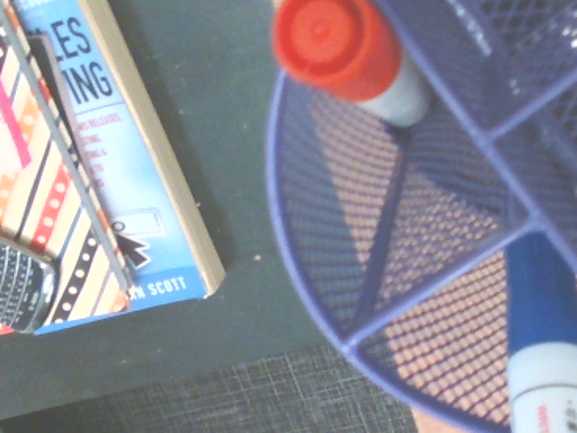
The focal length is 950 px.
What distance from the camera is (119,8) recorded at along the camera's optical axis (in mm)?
574

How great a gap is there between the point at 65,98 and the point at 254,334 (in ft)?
0.66

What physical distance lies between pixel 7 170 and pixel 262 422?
0.84 m

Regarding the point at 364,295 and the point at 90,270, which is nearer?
the point at 364,295

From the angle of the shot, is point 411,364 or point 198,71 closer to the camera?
point 411,364

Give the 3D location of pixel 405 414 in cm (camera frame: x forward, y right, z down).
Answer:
(129.4, 16.0, 27.3)

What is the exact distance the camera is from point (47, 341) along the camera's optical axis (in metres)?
0.69

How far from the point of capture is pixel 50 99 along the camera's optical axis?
1.880 feet

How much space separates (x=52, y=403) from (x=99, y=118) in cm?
24.7

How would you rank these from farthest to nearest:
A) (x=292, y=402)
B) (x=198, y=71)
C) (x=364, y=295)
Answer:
(x=292, y=402) → (x=198, y=71) → (x=364, y=295)

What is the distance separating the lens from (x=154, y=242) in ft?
1.99

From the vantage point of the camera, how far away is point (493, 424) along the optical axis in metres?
0.18

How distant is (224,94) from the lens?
58.4 centimetres

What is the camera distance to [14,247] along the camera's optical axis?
600mm

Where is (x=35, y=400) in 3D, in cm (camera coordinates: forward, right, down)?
(71.9, -18.5, 13.6)

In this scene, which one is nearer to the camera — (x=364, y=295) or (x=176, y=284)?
(x=364, y=295)

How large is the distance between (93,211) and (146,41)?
0.353ft

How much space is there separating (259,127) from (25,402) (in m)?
0.29

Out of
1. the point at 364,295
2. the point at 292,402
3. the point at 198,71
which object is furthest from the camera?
the point at 292,402

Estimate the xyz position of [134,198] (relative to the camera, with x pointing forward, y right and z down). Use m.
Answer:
(0.597, -0.095, -0.011)

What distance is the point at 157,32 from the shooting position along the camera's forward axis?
0.58 meters

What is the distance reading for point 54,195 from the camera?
59.0 centimetres

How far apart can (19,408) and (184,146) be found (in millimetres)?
259
